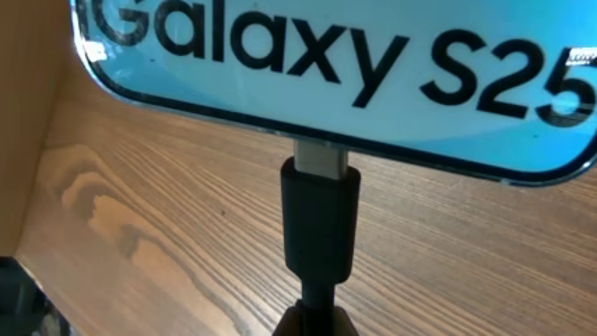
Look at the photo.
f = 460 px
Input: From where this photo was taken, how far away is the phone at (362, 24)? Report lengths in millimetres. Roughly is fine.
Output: 50 millimetres
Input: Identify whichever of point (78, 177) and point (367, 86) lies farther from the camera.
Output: Point (78, 177)
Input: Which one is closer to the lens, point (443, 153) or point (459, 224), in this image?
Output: Point (443, 153)
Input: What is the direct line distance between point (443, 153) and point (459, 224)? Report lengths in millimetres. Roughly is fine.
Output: 294 millimetres
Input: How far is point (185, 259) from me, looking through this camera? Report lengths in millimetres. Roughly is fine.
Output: 516 millimetres
